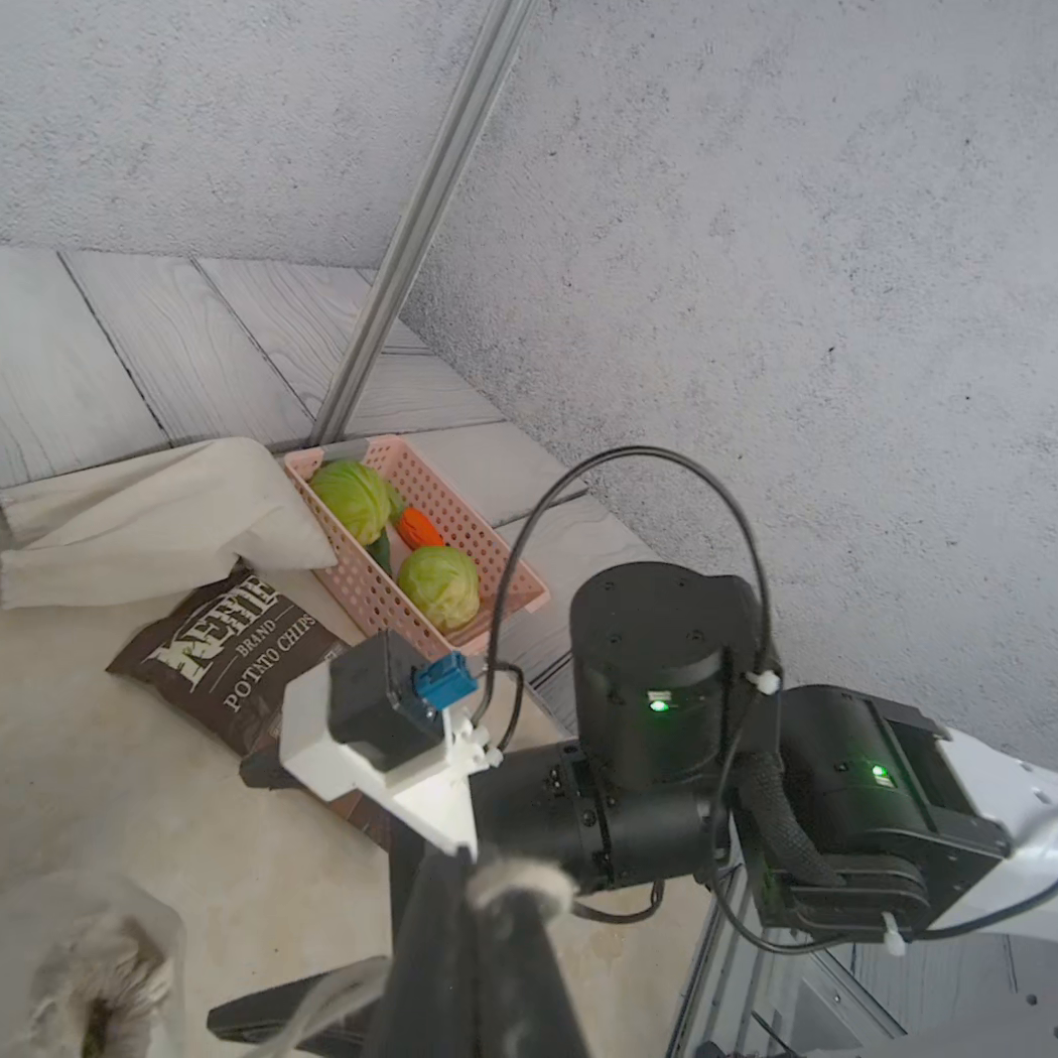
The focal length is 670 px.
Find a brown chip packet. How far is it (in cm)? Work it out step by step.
Location: (223, 652)
Edges: (185, 714), (276, 589)
Apparent span = √((276 − 185)² + (714 − 589)²) = 155 px
Actual span ≈ 13.6 cm
Depth = focal length × actual span ÷ apparent span = 670 × 13.6 ÷ 155 = 58.8 cm
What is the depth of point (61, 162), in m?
0.50
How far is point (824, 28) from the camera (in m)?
0.60
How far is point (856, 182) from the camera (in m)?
0.61
